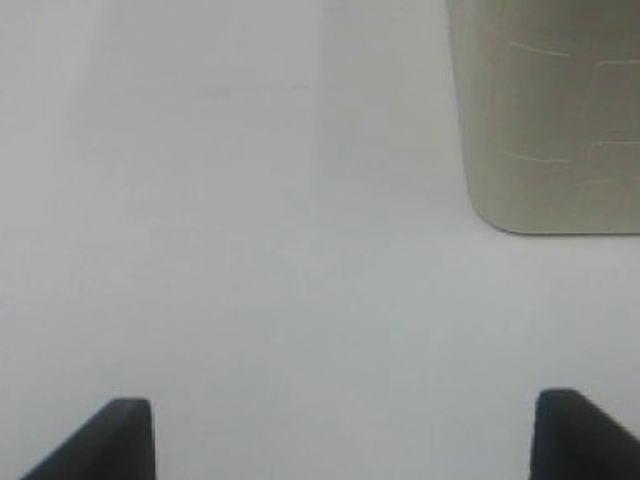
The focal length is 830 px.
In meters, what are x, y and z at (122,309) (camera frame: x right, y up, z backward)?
(-0.104, -0.036, -0.442)

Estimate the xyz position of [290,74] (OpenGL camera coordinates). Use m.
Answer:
(-0.020, 0.112, -0.561)

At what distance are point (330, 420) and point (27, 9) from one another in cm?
40.1

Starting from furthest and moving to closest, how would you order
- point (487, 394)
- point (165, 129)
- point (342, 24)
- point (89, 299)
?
point (342, 24) → point (165, 129) → point (89, 299) → point (487, 394)

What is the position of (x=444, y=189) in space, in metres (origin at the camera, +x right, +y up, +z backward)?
(0.073, 0.030, -0.489)

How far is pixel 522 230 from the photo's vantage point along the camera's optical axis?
0.46 m

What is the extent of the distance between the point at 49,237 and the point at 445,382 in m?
0.24

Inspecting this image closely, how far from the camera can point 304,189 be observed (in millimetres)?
493

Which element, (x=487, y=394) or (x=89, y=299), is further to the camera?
(x=89, y=299)

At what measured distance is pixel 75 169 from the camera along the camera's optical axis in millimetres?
510

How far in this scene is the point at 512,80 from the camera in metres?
0.38

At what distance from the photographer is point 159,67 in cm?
56.9

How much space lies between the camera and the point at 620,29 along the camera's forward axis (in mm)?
346

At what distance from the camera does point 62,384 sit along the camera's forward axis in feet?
1.36

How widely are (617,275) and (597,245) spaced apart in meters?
0.02

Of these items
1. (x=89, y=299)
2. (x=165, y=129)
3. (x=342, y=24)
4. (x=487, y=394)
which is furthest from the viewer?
(x=342, y=24)

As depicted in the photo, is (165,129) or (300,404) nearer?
(300,404)

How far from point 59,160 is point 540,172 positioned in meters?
0.29

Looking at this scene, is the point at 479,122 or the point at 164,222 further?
the point at 164,222

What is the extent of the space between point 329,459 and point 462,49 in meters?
0.24

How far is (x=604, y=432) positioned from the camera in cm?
10.2

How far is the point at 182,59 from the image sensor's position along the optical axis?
57.4cm

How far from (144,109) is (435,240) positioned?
213mm
